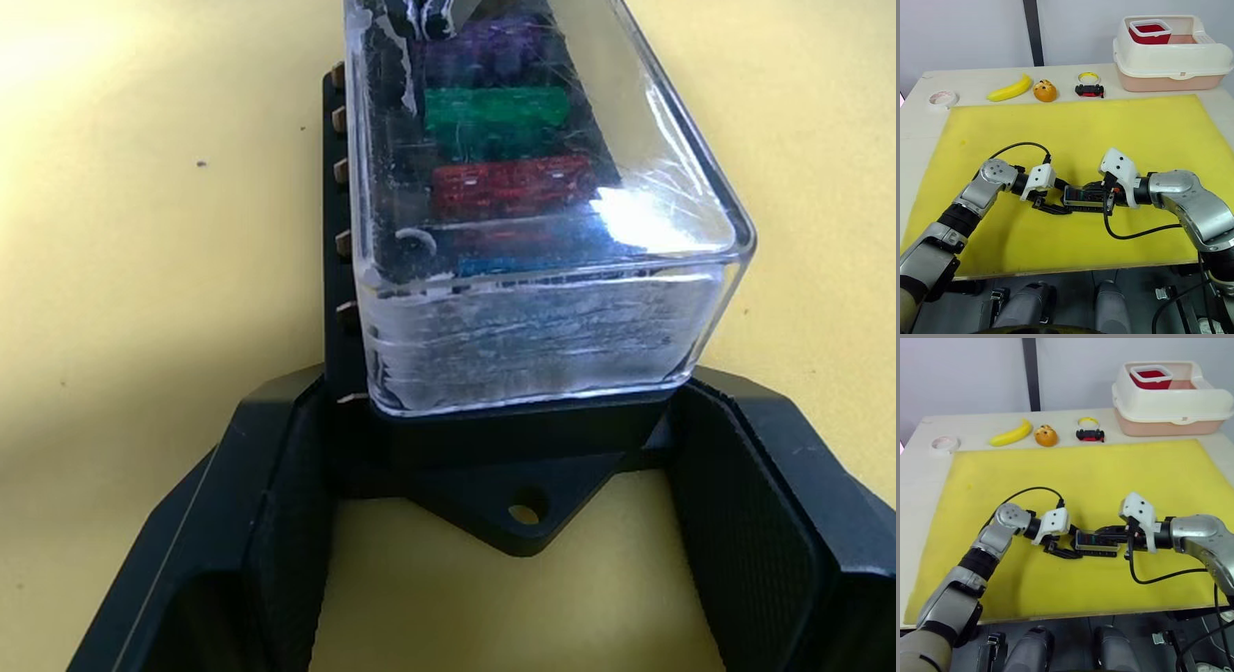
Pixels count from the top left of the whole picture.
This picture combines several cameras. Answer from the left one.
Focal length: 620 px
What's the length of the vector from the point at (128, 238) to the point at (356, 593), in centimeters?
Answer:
Approx. 8.3 cm.
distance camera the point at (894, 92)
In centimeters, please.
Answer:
Approx. 13.9 cm.
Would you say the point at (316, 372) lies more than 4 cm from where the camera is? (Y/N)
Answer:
Y.
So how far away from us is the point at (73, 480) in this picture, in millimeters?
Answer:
Approx. 94 mm.
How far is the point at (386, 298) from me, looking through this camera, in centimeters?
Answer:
Approx. 6.3 cm.
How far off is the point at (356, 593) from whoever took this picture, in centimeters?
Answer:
Approx. 8.6 cm.
